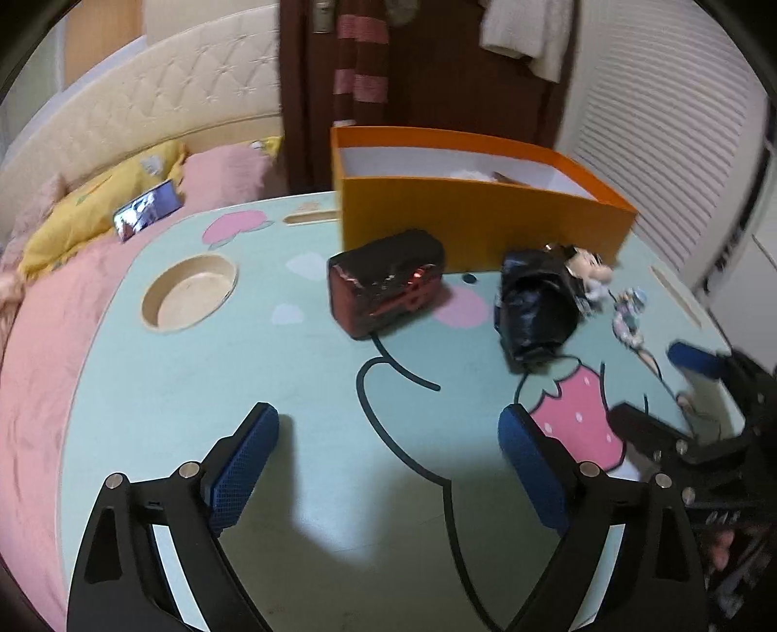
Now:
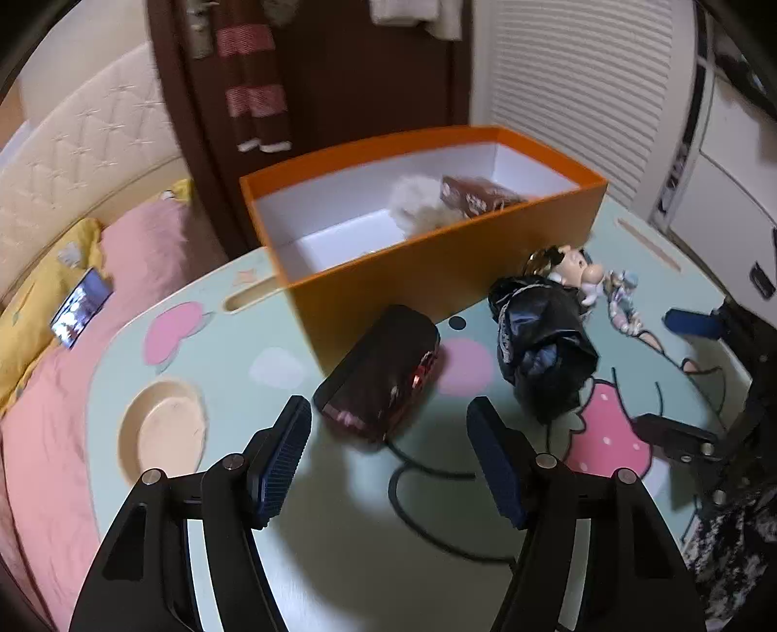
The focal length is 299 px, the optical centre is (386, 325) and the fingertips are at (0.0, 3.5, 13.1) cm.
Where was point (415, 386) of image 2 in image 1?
[410, 287]
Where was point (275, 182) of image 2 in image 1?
[361, 139]
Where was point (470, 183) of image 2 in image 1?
[515, 181]
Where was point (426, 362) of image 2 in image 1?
[426, 271]
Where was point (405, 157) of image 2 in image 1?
[473, 154]
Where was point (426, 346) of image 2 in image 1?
[430, 258]
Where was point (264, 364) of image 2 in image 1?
[300, 261]
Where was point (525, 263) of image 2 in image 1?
[540, 248]
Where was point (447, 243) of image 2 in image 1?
[474, 193]
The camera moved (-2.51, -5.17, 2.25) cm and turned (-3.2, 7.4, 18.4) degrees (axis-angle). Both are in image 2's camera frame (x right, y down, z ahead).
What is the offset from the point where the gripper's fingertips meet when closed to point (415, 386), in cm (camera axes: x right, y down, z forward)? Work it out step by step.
In image 1: (410, 287)
Lens distortion: small
Without the rotation = (410, 287) rotated by (3.2, -7.4, -18.4) degrees = (356, 271)
Parallax in y = 271 - 386 = -115 px
Pixels from centre = 271 - 325 = -54 px
Depth = (focal length · move down - pixels from centre · move ahead) / parallax = (299 · (-5.17) - (-54) · 2.25) / (-115) = (-1545.83 - (-121.5)) / (-115) = -1424.33 / (-115) = 12.4 cm
Right of the camera = (x - centre x) · depth / focal length = (415 - 386) · 12.4 / 299 = 1.2 cm
Down from the camera = (y - centre y) · depth / focal length = (386 - 325) · 12.4 / 299 = 2.5 cm
Offset = (right, down, depth) - fingertips = (1.2, 2.5, 12.4) - (0.0, 3.5, 13.1) = (1.2, -1.0, -0.7) cm
Between the fingers? maybe
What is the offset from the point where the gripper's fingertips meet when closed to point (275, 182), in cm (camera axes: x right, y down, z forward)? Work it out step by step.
In image 1: (361, 139)
Lens distortion: too large to triangulate
Depth by eye ≈ 18.0 cm
Right of the camera ≈ -7.7 cm
Down from the camera ≈ -10.0 cm
Offset = (right, down, depth) - fingertips = (-7.7, -10.0, 18.0) - (0.0, 3.5, 13.1) = (-7.7, -13.5, 4.9) cm
Between the fingers? no
